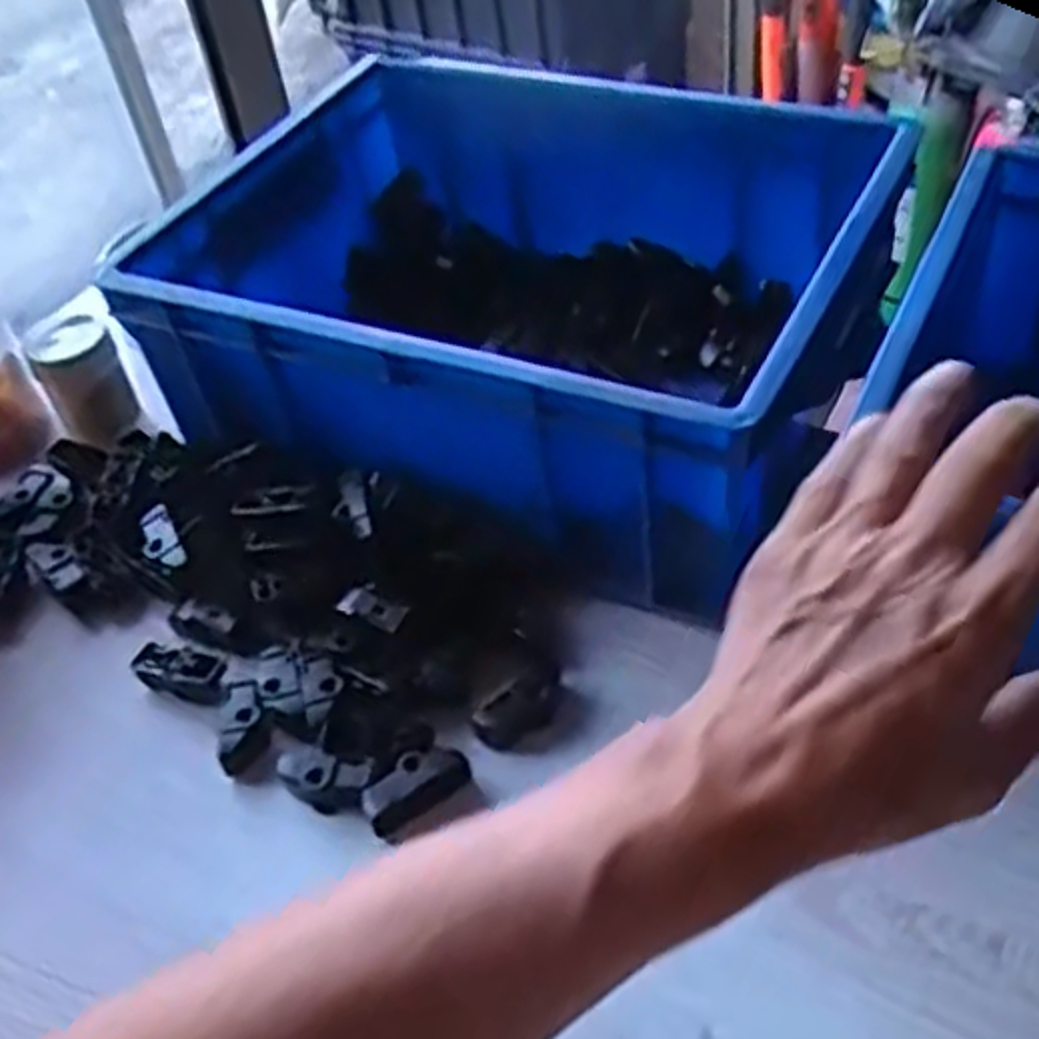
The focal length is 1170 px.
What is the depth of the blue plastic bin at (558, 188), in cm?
62.1
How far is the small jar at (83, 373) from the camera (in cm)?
64.4
